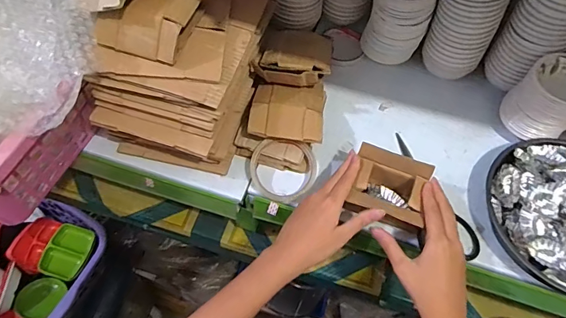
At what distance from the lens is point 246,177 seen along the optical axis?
0.580 m

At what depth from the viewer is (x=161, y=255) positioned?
3.029 ft

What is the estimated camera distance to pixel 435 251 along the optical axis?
0.452 m

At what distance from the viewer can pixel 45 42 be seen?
1.355 ft

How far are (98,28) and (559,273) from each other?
0.609m

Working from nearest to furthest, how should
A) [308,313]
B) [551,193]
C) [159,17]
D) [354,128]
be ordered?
1. [159,17]
2. [551,193]
3. [354,128]
4. [308,313]

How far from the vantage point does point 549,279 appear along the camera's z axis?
50.7 centimetres

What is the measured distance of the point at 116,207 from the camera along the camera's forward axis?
0.701m

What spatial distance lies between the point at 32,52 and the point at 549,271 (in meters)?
0.638

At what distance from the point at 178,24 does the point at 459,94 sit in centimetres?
46.3

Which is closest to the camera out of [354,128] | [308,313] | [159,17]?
[159,17]

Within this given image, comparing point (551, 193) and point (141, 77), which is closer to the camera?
point (141, 77)

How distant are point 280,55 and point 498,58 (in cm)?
33.1

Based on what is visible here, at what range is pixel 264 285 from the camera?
461 millimetres

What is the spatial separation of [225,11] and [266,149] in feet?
0.623

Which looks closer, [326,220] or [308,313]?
[326,220]

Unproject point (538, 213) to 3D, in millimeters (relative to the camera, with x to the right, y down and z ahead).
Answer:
(323, 68, 527)

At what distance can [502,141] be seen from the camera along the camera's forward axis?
626mm

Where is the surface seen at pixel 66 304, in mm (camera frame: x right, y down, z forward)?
(-371, 249, 700)

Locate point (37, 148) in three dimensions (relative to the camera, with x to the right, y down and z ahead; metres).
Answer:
(-0.298, -0.013, 0.489)

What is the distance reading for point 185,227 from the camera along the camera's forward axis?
0.677 m

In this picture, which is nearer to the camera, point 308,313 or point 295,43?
point 295,43

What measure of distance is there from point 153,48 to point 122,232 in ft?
2.228
